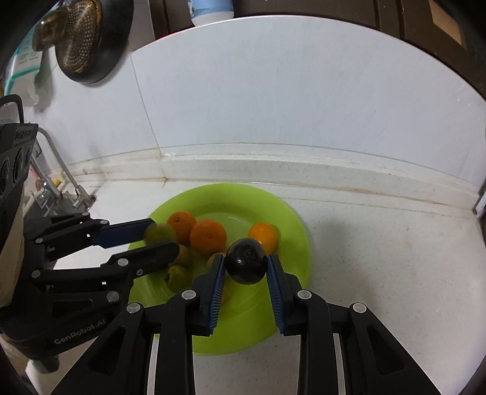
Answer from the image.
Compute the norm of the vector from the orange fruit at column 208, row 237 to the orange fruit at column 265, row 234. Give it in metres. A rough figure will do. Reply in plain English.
About 0.06 meters apart.
